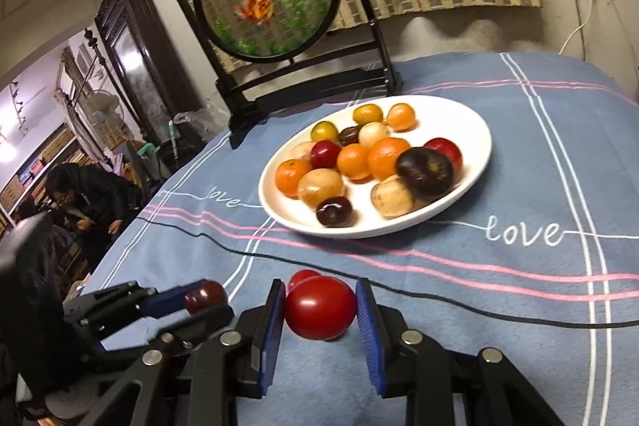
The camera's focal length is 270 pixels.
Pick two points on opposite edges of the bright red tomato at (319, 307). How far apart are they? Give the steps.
Physical span ≈ 3.0 cm
Opposite edges: (313, 340), (326, 275)
Apparent span = sqrt((326 - 313)^2 + (340 - 275)^2) = 66 px
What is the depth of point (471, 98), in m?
0.310
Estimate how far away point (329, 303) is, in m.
0.110
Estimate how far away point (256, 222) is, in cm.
30.9
